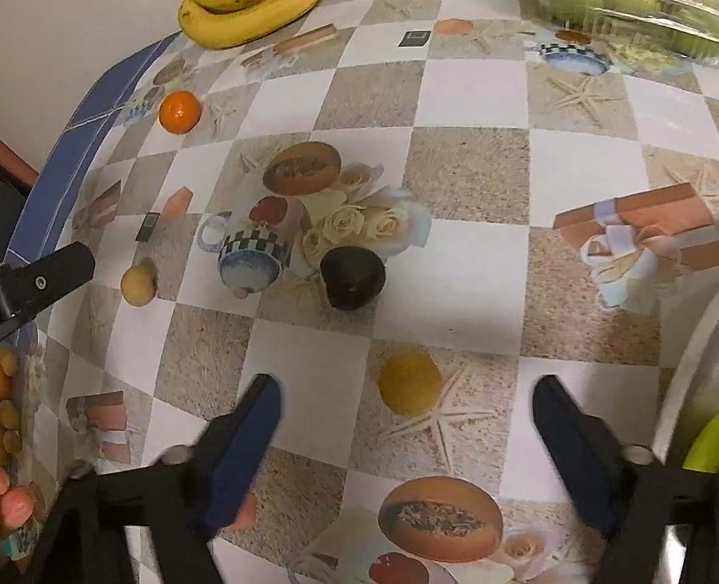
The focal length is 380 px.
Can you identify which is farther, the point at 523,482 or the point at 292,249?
the point at 292,249

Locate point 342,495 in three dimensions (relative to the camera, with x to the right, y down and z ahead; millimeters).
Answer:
(-10, 91, 150)

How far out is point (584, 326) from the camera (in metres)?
0.138

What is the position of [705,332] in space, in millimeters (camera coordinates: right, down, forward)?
(125, 17, 92)

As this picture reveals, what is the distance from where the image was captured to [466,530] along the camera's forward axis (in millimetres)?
129

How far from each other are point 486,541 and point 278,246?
0.585 feet

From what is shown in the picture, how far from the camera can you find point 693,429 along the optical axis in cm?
10.5

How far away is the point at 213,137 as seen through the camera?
25.8 cm

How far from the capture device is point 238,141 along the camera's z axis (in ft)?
0.803

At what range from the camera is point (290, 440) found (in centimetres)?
16.6

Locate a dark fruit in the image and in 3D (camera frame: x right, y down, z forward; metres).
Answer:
(353,279), at (-0.003, -0.005, 0.158)

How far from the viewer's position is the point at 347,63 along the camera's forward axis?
236mm

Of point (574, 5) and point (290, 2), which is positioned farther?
point (290, 2)

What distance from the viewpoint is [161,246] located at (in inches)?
9.37

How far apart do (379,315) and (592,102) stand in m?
0.174

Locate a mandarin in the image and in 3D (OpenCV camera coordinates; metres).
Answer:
[179,111], at (-0.150, -0.142, 0.252)

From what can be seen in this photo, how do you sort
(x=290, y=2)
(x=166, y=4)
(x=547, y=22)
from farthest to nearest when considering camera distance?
(x=166, y=4), (x=290, y=2), (x=547, y=22)

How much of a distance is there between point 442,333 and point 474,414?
38 mm

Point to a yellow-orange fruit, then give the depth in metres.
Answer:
[409,382], 0.138 metres

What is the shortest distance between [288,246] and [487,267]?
104 millimetres
